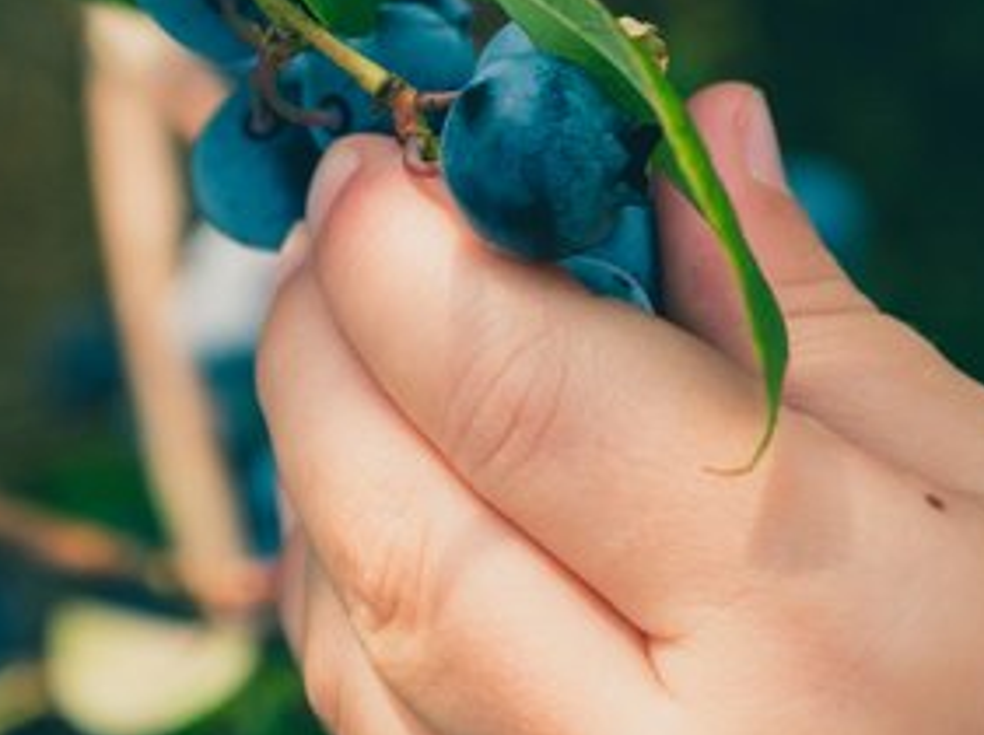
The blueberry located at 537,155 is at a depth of 200 mm.
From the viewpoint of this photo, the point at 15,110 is 480 mm away.
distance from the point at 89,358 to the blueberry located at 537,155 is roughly 236 mm
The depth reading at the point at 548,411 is 212 mm.
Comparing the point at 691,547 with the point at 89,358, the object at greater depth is the point at 89,358.
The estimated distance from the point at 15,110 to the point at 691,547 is 279 mm.
